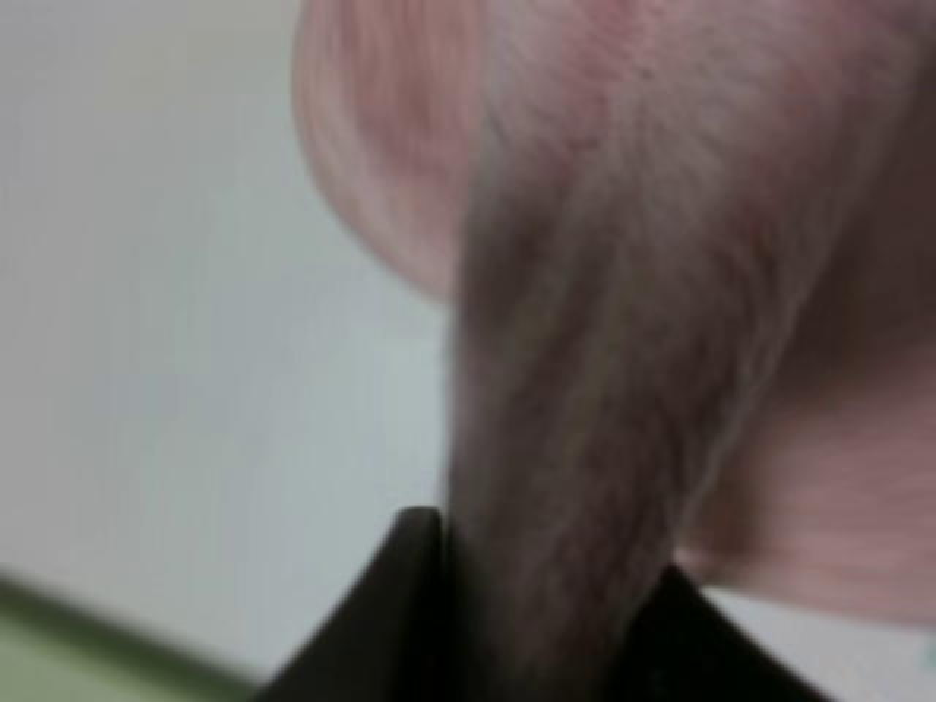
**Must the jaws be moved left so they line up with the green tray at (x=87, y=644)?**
Yes.

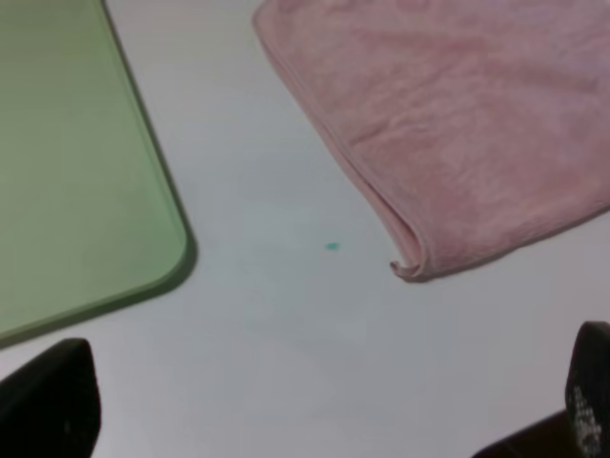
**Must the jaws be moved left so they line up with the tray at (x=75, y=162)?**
Yes.

